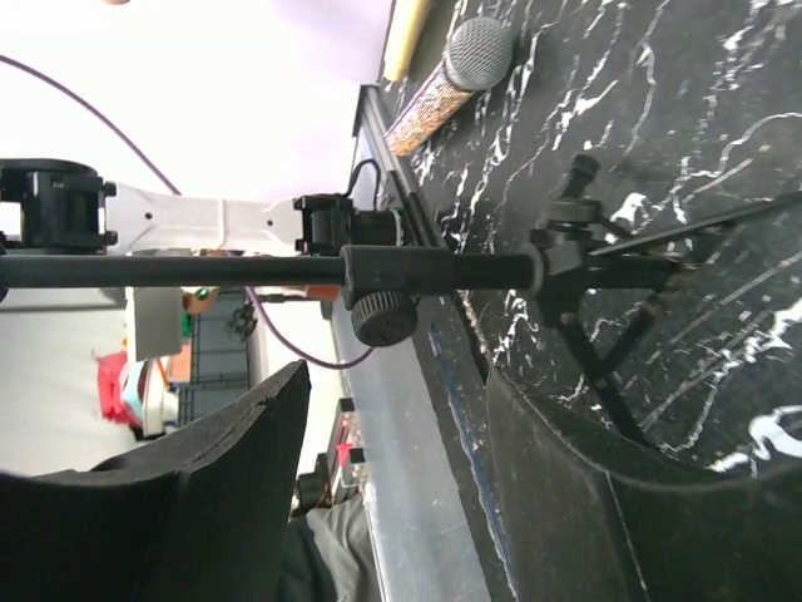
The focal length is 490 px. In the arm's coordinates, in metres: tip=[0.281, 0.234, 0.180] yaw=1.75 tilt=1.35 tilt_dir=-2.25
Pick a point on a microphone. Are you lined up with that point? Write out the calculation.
Microphone: pixel (454, 77)
Where the gripper would land, going straight down: (773, 350)
Offset right in the picture ≈ -0.214 m
Offset up in the picture ≈ 0.190 m
Picture right, in the arm's axes = (cos(yaw), sin(yaw)) = (cos(1.75), sin(1.75)) = (-0.178, 0.984)
Picture up, in the arm's axes = (-sin(yaw), cos(yaw)) = (-0.984, -0.178)
Move = offset right × picture right + offset up × picture up = -0.214 × (-0.178, 0.984) + 0.190 × (-0.984, -0.178) = (-0.149, -0.244) m
New position = tip + move = (0.281, 0.234) + (-0.149, -0.244) = (0.132, -0.010) m
Distance to move = √((-0.149)² + (-0.244)²) = 0.286 m
Lined up (within 0.02 m)? 0.286 ≥ 0.02, so no
